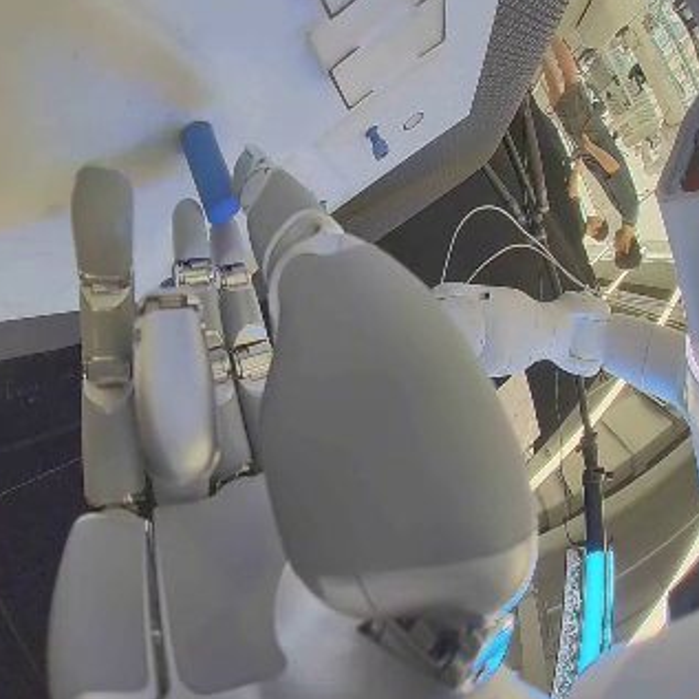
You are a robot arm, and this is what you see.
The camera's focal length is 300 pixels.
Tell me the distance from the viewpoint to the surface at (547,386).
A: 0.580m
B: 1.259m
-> B
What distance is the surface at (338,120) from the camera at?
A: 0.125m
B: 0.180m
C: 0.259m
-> B
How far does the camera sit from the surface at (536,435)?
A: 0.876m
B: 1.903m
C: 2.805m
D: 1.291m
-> D
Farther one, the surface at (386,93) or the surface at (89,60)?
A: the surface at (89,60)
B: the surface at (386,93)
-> B
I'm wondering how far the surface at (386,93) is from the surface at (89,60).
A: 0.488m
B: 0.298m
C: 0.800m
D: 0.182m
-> D
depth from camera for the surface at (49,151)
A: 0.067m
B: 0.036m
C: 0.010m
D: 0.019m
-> A
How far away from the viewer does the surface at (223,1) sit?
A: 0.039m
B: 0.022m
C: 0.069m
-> C
